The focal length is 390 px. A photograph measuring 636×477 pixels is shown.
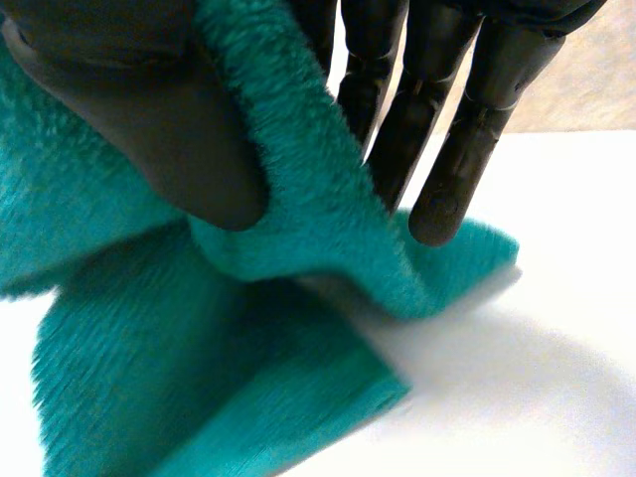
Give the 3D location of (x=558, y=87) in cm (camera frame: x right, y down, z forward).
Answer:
(34.9, -21.1, 55.4)

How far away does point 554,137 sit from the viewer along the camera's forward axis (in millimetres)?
540

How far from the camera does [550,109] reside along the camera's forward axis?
57.3 cm

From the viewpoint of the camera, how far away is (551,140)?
1.712ft

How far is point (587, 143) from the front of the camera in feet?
1.536

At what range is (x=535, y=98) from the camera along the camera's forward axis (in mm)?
586

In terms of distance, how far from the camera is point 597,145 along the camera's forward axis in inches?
17.64

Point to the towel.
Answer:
(298,229)

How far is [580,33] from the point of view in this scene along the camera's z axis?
20.18 inches

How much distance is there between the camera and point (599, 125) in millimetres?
529
